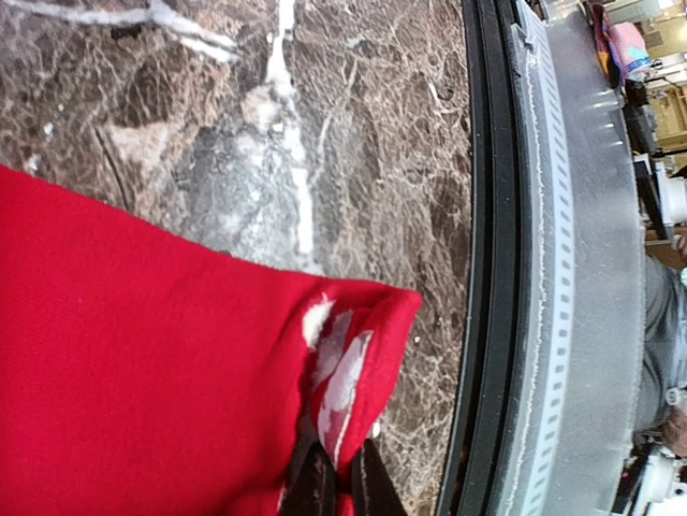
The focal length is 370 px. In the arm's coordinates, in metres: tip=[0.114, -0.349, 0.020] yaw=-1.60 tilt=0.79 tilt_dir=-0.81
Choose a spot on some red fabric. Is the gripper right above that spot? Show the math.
Red fabric: at (156, 357)
Where the gripper would land: (322, 441)
Gap right in the image ≈ -0.046 m
Gap up in the image ≈ 0.029 m
Image right, in the arm's axes = (cos(yaw), sin(yaw)) = (cos(-1.60), sin(-1.60)) = (-0.029, -1.000)
Image up, in the arm's axes = (-sin(yaw), cos(yaw)) = (1.000, -0.029)
Move = gap right * image right + gap up * image up = -0.046 * (-0.029, -1.000) + 0.029 * (1.000, -0.029) = (0.030, 0.045) m
Target = tip + move = (0.114, -0.349) + (0.030, 0.045) = (0.144, -0.304) m
Length of the move = sqrt(0.030^2 + 0.045^2) = 0.054 m
Lined up (within 0.02 m)? 0.054 >= 0.02, so no
